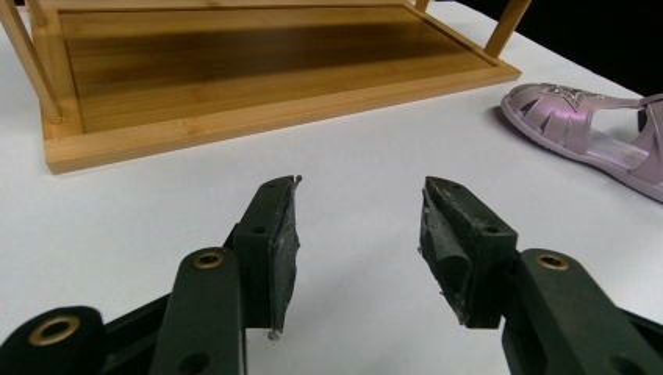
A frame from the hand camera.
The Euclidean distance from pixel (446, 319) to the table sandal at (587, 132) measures 22.6cm.
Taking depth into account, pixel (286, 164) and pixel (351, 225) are 6.3cm apart.
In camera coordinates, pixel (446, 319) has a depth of 17.7cm.
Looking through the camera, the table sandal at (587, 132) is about 28.8cm away.
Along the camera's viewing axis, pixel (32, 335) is 5.4cm out.
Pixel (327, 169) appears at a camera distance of 23.8cm.
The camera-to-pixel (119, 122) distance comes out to 22.3cm.
